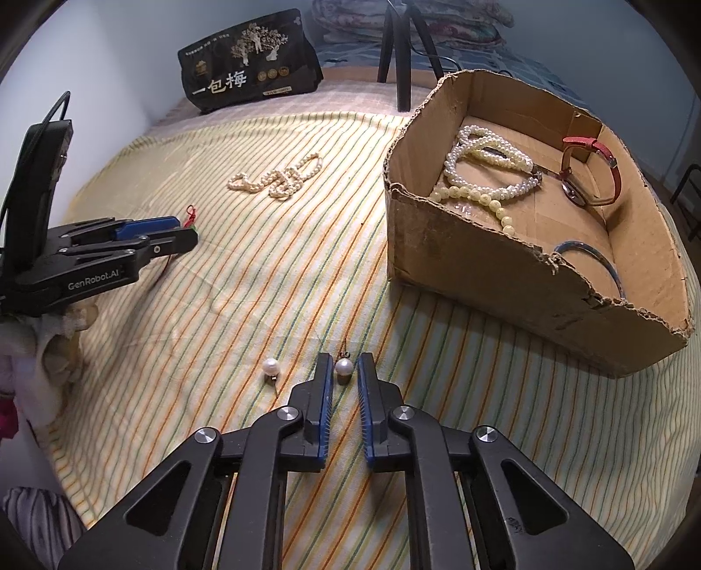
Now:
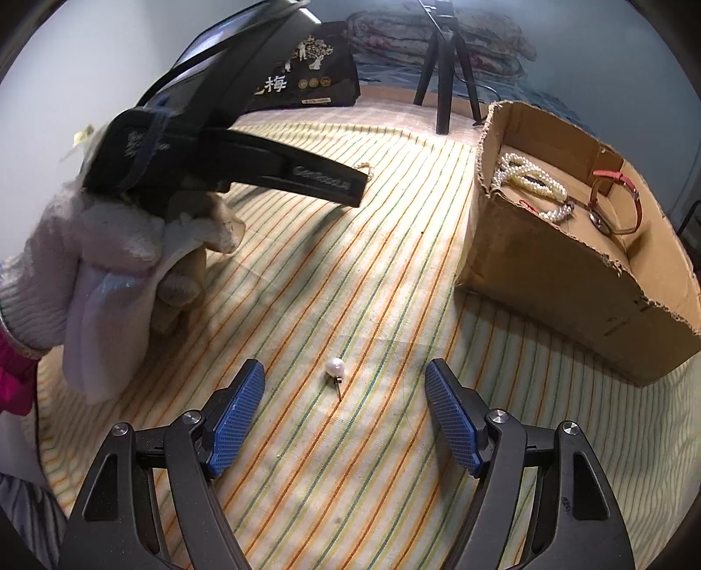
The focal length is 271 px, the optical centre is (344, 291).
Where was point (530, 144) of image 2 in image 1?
[496, 113]
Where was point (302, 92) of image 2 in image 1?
[262, 84]
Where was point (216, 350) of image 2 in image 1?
[178, 356]
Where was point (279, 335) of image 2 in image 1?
[226, 339]
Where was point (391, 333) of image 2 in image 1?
[323, 332]
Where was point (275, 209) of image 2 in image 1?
[227, 214]
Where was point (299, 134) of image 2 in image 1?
[256, 131]
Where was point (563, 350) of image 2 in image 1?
[515, 343]
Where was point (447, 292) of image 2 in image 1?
[383, 286]
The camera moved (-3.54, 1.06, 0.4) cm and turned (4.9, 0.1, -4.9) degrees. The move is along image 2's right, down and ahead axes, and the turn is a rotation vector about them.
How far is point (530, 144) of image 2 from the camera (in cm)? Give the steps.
Match in image 1: (496, 113)
Lens distortion: too large to triangulate
Depth by eye ≈ 22.5 cm
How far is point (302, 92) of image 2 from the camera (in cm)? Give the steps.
Match in image 1: (262, 84)
Lens distortion: too large to triangulate
Depth by eye ≈ 33.9 cm
